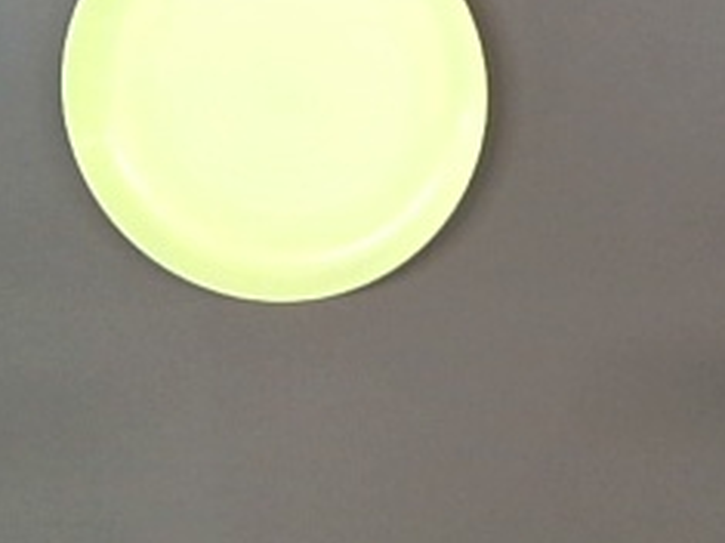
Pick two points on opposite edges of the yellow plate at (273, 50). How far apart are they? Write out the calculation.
Actual span ≈ 18.4 cm
Opposite edges: (63, 91), (485, 91)
Span in the image = 485 - 63 = 422 px
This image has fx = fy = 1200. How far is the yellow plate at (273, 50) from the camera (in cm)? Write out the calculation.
Depth = focal length · actual span / span in the image = 1200 · 18.4 / 422 = 52.3 cm
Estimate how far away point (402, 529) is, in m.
0.578
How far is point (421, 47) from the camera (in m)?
0.522
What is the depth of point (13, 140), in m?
0.539
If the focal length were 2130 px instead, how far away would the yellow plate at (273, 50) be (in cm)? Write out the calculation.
Depth = focal length · actual span / span in the image = 2130 · 18.4 / 422 = 92.9 cm
